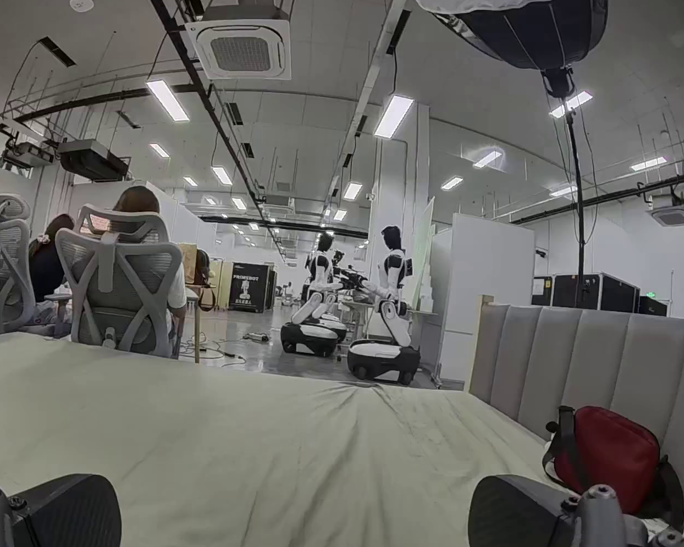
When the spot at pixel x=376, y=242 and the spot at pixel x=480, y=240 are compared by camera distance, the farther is the spot at pixel x=376, y=242.
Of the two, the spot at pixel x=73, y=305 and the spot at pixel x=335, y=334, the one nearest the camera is the spot at pixel x=73, y=305.
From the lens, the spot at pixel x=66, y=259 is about 87 cm away.
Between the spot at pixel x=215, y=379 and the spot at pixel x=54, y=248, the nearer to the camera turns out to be the spot at pixel x=215, y=379.
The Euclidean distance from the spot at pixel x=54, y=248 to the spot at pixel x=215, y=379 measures 149 cm.
